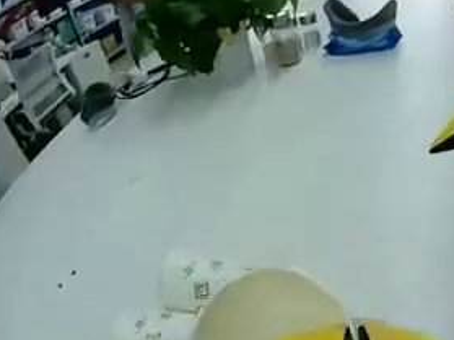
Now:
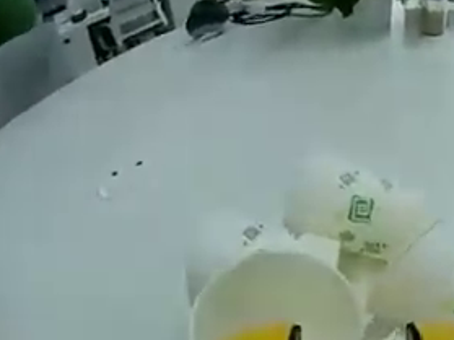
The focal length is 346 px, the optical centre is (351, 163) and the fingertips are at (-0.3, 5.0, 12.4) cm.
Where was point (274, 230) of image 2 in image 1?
[153, 318]
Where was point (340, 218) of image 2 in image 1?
[191, 299]
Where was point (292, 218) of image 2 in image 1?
[166, 304]
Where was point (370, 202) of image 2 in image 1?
[206, 284]
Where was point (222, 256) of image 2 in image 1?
out of view
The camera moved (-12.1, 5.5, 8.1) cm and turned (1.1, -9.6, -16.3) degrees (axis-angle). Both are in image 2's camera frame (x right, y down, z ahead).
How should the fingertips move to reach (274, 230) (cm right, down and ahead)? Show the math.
In image 1: (153, 318)
Lens distortion: too large to triangulate
Depth ≈ 20.0 cm
Right of the camera ≈ -4.6 cm
Down from the camera ≈ 4.0 cm
Offset = (right, down, depth) - fingertips = (-4.6, 4.0, 20.0) - (-0.3, 5.0, 12.4) = (-4.3, -1.0, 7.6) cm
Between the fingers? no
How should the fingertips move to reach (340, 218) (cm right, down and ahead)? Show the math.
In image 1: (191, 299)
Lens distortion: too large to triangulate
Depth ≈ 21.9 cm
Right of the camera = (x - centre x) × depth / focal length = (340 - 351) × 21.9 / 346 = -0.7 cm
Down from the camera = (y - centre y) × depth / focal length = (218 - 163) × 21.9 / 346 = 3.5 cm
Offset = (right, down, depth) - fingertips = (-0.7, 3.5, 21.9) - (-0.3, 5.0, 12.4) = (-0.4, -1.5, 9.5) cm
Between the fingers? no
